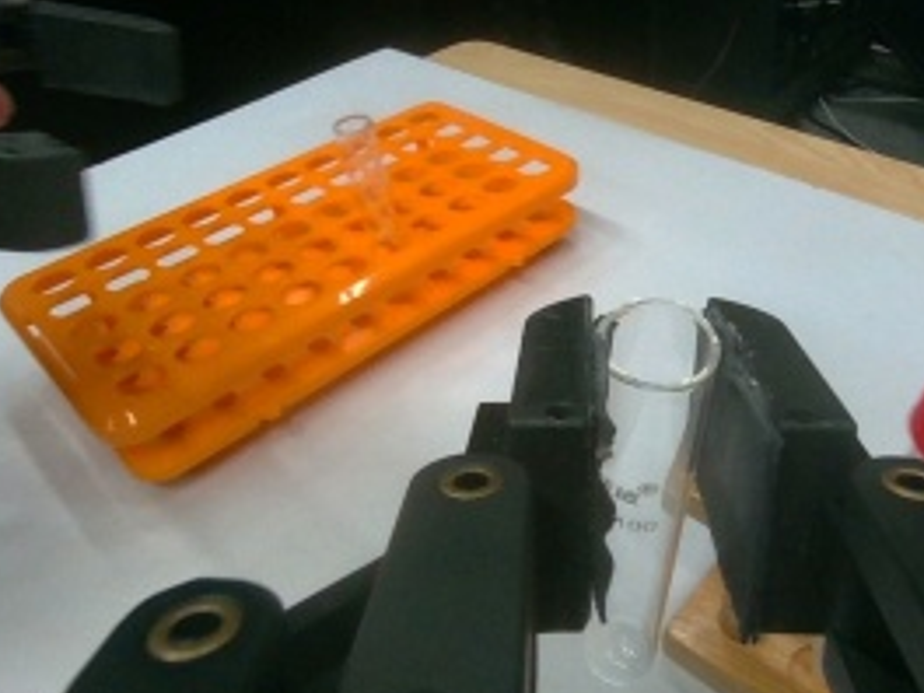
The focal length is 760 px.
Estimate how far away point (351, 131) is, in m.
0.293
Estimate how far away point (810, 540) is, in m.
0.077
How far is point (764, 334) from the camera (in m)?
0.082
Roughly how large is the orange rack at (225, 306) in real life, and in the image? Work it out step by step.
Physical size ≈ 24.0 cm
Edge pixels: (66, 397), (510, 131)
Size in the image = √((510 - 66)² + (397 - 131)²) = 518 px
